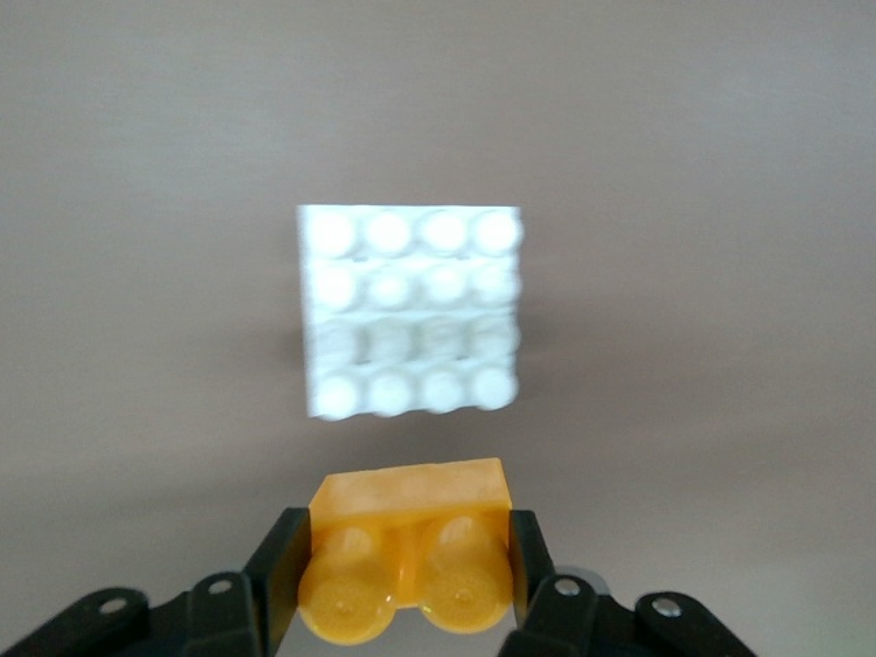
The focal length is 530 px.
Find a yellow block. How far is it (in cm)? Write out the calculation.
Location: (415, 534)
Endpoints: (396, 468), (409, 605)
Span in the image = sqrt((409 - 396)^2 + (605 - 468)^2) = 138 px
True span: about 4.3 cm
Distance = focal length * true span / span in the image = 530 * 4.3 / 138 = 16.5 cm
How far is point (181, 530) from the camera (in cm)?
33.2
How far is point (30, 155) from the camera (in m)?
0.274
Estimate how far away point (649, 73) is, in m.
0.332
